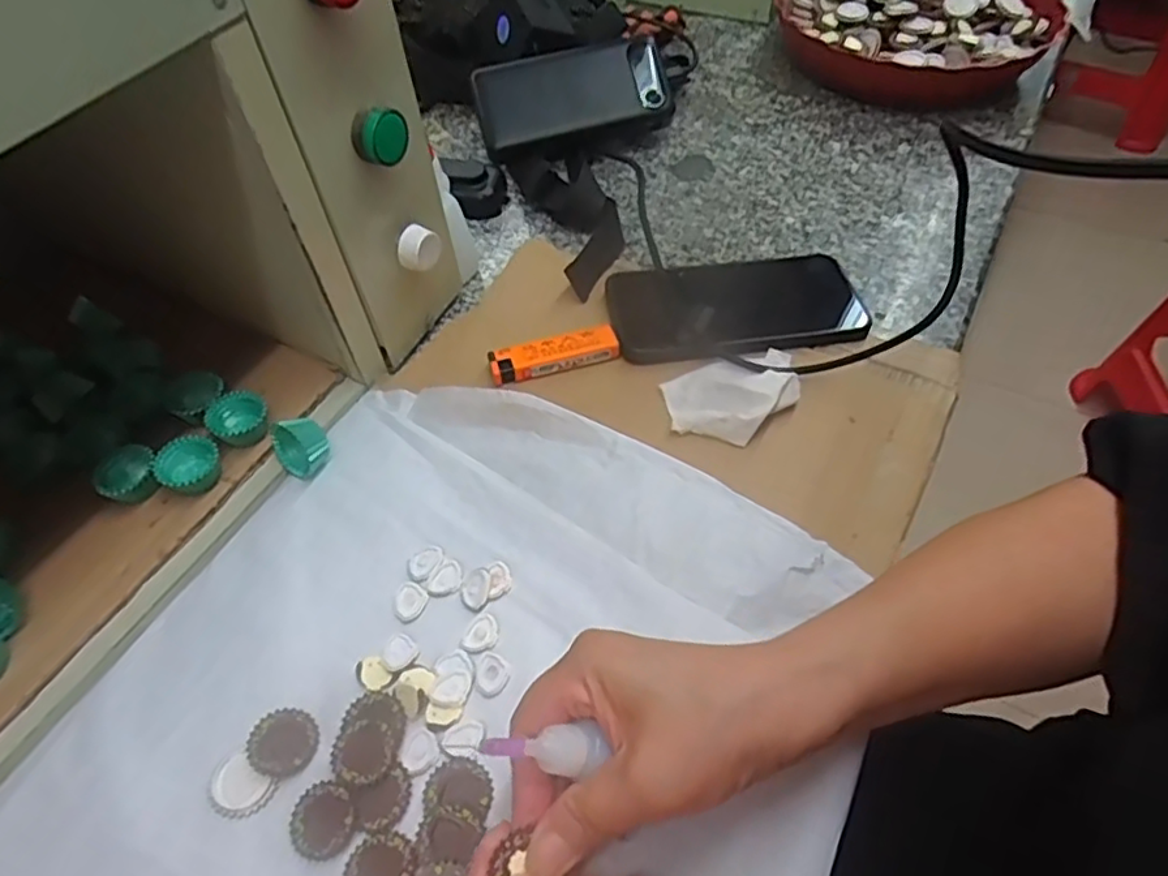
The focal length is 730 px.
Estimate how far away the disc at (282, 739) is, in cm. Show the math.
Opposite edges: (246, 743), (318, 743)
Real size ~ 3.2 cm
Size in the image = 318 - 246 = 72 px
Depth = focal length * real size / size in the image = 730 * 3.2 / 72 = 32.4 cm
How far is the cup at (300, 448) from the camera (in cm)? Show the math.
Opposite edges: (303, 417), (303, 479)
Real size ~ 3.5 cm
Size in the image = 479 - 417 = 62 px
Depth = focal length * real size / size in the image = 730 * 3.5 / 62 = 41.2 cm
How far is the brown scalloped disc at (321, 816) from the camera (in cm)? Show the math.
Opposite edges: (321, 781), (321, 861)
Real size ~ 3.3 cm
Size in the image = 861 - 781 = 80 px
Depth = focal length * real size / size in the image = 730 * 3.3 / 80 = 30.1 cm
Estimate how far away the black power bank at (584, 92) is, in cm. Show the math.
Opposite edges: (478, 116), (666, 74)
Real size ~ 15.7 cm
Size in the image = sqrt((666 - 478)**2 + (116 - 74)**2) = 193 px
Depth = focal length * real size / size in the image = 730 * 15.7 / 193 = 59.4 cm
